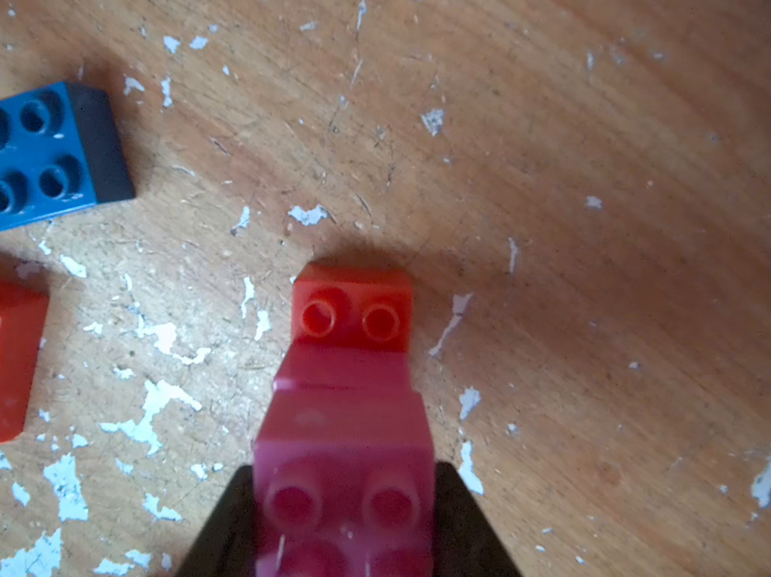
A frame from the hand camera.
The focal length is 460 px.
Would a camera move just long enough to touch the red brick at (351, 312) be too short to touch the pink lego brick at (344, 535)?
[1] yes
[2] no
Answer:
2
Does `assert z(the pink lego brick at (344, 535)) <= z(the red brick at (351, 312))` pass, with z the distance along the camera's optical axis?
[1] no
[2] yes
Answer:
2
